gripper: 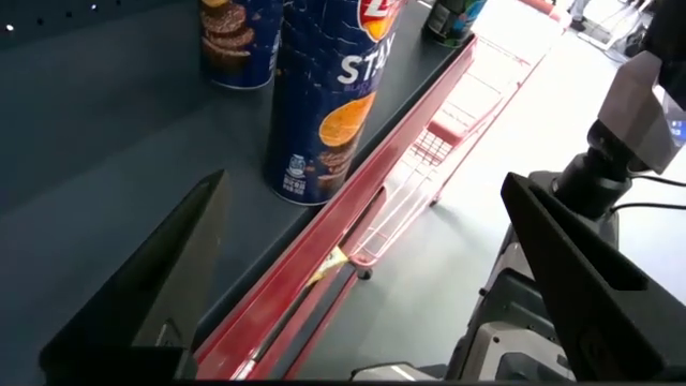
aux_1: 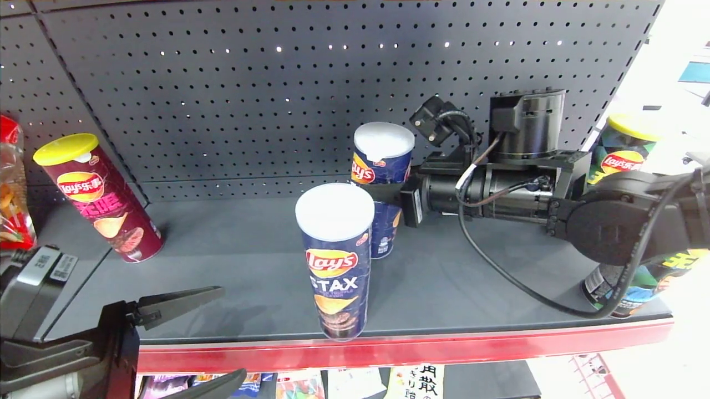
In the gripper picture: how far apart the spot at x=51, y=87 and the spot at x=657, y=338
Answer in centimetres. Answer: 36.7 cm
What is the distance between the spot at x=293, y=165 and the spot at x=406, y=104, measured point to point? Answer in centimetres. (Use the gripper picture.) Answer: 18.9 cm
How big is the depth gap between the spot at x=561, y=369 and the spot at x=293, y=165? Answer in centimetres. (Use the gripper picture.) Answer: 14.0 cm
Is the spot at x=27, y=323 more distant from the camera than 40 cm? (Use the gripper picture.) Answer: No
